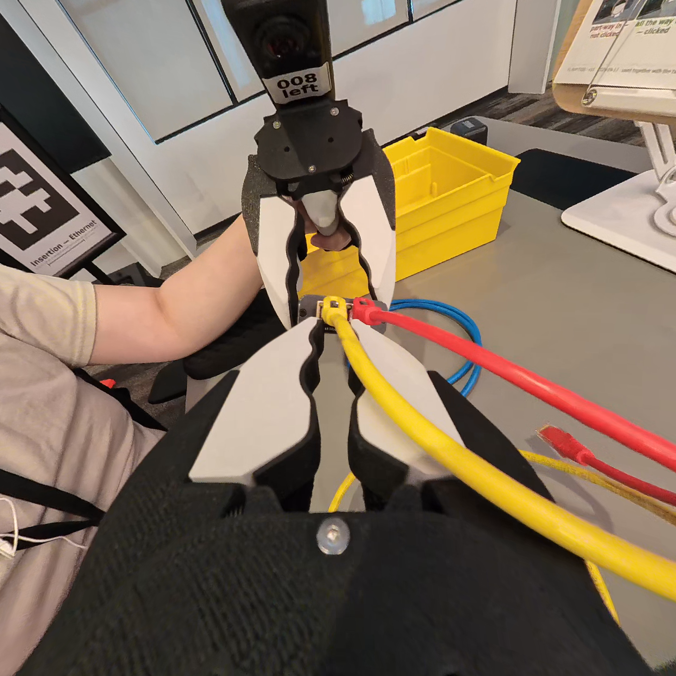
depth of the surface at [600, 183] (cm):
40.2
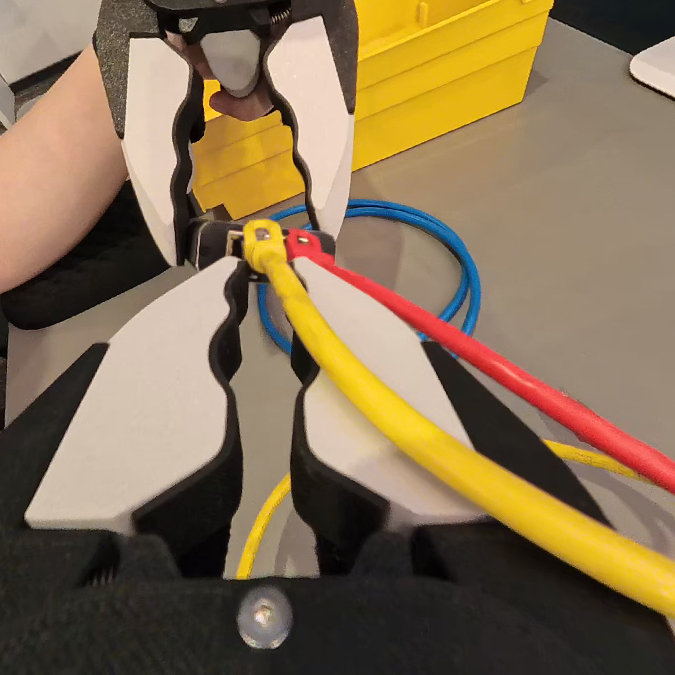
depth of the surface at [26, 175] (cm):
30.2
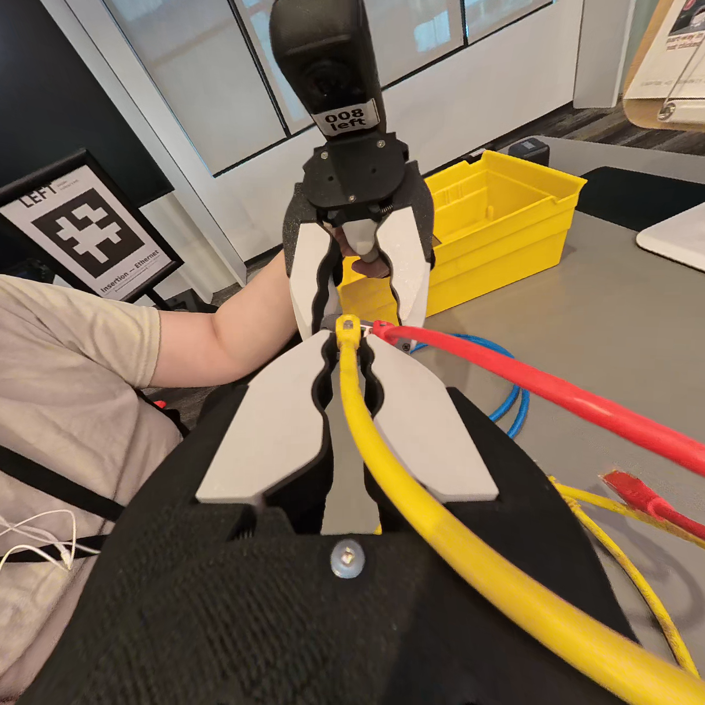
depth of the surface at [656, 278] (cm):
31.6
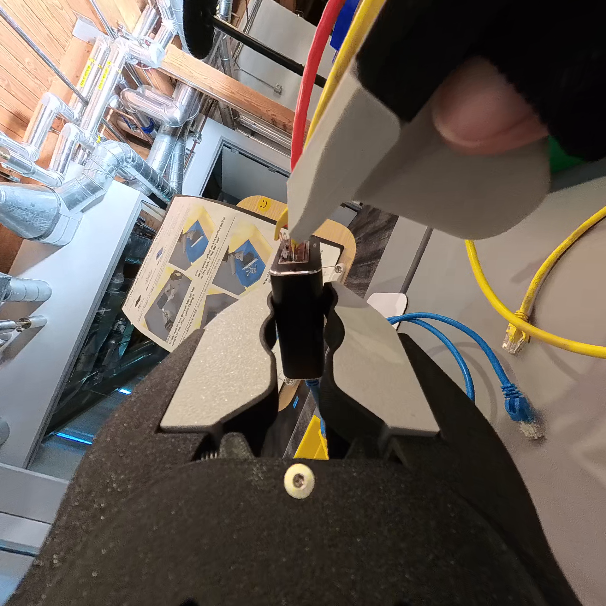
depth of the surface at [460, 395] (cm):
7.1
